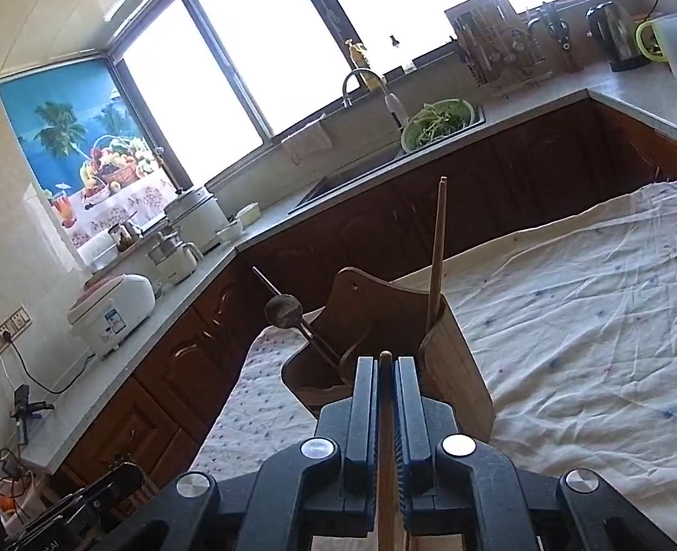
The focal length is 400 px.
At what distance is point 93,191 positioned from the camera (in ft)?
5.963

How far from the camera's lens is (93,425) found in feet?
2.986

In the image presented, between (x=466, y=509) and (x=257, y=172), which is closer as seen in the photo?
(x=466, y=509)

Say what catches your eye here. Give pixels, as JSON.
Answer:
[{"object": "slim tan wooden chopstick", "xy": [386, 503]}]

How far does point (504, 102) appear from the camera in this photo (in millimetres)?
1269

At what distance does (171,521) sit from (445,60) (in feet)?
5.904

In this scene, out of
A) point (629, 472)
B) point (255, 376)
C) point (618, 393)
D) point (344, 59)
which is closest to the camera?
point (629, 472)

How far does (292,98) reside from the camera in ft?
6.614

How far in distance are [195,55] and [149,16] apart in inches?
17.42

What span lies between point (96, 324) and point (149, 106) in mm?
1643

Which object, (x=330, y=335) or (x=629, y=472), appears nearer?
(x=629, y=472)

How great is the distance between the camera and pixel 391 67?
64.67 inches

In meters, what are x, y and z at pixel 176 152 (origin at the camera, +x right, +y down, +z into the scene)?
(-1.053, -0.775, 2.368)

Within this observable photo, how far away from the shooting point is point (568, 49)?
117.1 cm

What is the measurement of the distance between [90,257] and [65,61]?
128.5 cm

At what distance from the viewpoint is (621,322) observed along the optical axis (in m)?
0.335

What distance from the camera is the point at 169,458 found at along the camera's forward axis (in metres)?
1.083

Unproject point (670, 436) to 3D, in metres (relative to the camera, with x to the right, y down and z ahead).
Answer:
(0.248, 0.128, 0.212)
